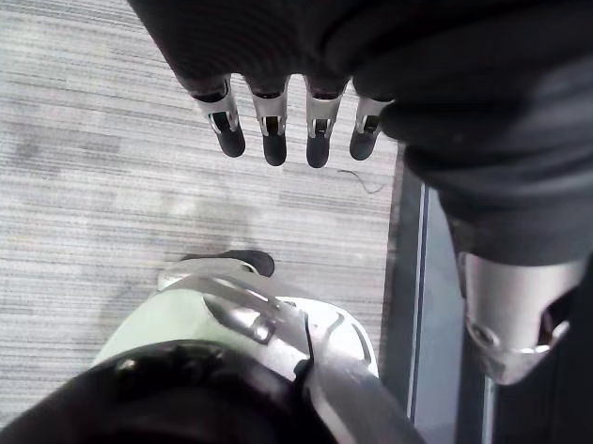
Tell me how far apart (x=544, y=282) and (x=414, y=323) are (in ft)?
1.65

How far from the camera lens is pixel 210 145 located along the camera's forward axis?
0.57 metres

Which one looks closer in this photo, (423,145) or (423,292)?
(423,145)

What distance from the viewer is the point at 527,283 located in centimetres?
6.7

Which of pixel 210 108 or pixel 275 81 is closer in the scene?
pixel 275 81

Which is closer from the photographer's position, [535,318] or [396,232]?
[535,318]

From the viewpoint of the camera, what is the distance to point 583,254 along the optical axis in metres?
0.06

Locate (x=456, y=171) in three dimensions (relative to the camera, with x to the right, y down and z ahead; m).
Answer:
(0.034, -0.011, 0.060)

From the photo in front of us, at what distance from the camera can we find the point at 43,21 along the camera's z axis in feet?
1.73

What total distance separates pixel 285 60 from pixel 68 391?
0.12 metres

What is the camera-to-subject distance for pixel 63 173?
53.0 cm

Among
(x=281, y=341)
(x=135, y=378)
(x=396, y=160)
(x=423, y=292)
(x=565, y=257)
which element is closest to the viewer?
(x=565, y=257)

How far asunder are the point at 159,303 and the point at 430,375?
527 millimetres

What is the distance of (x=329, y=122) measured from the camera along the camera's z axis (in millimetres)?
152

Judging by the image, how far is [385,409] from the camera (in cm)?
10.8

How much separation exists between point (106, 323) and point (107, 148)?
12.72 inches

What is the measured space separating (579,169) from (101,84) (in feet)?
2.24

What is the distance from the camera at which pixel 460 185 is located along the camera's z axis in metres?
0.06

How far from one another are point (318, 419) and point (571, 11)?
111 millimetres

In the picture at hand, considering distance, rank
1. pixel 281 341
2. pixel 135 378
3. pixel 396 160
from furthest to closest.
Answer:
1. pixel 396 160
2. pixel 281 341
3. pixel 135 378

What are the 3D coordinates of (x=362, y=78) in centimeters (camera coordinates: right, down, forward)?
(1.5, -3.3, 6.5)

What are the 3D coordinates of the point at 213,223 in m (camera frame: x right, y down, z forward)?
(-0.164, 0.004, 0.576)

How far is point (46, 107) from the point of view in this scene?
1.726 ft
